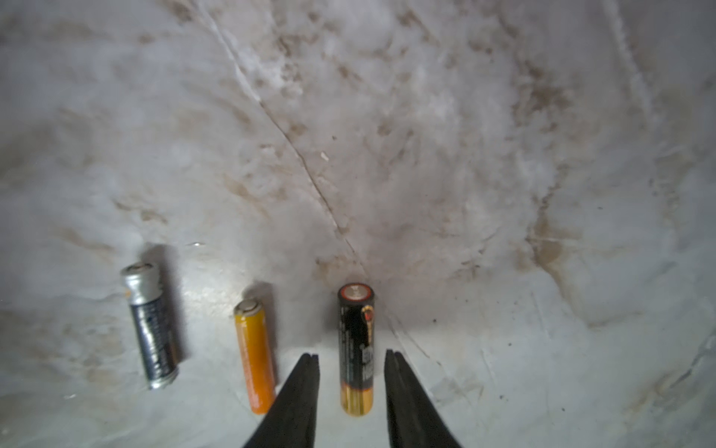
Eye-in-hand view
What's the depth to the surface at <164, 410> (cm)?

Around 10.3 cm.

How far back from the lens is the surface at <82, 323> (cm)?

Estimated at 9.0 cm.

How much farther from the viewer is the surface at <522, 302> than the surface at <194, 277> (cm)?

The surface at <522, 302> is 2.5 cm farther back.

Can you tell me which is farther away, the surface at <512, 160> or the surface at <558, 351>?

That's the surface at <558, 351>.

The surface at <299, 142> closer than 4 cm to the lens? Answer yes or no.

No.

